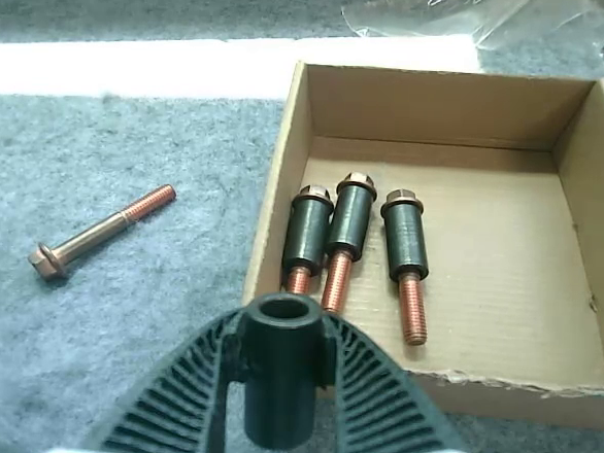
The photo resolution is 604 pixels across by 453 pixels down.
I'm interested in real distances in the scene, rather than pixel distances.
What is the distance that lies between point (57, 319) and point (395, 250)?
0.156m

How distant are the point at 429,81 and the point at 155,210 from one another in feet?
0.513

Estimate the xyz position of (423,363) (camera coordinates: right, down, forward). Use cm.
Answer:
(5.1, 5.8, 19.4)

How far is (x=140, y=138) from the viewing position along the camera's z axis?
280 mm

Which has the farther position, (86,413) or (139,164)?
(139,164)

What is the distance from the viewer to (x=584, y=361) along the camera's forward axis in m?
0.193

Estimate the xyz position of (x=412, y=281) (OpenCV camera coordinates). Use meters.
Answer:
(0.049, 0.024, 0.204)

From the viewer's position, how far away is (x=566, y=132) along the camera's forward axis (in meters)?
0.247

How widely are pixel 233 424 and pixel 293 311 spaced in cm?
8.6

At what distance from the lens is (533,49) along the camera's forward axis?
1.056 feet

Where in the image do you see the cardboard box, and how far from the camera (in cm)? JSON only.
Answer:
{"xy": [274, 172], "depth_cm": 19.2}

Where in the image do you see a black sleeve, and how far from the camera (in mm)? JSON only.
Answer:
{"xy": [278, 383], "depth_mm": 114}

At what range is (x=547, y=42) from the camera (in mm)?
326

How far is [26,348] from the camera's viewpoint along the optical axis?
0.204 metres

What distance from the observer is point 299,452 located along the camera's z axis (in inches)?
6.97

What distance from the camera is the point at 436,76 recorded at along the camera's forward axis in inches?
9.19

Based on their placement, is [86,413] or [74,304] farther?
[74,304]

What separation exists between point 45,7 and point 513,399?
41.5cm

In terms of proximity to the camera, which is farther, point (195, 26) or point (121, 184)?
point (195, 26)
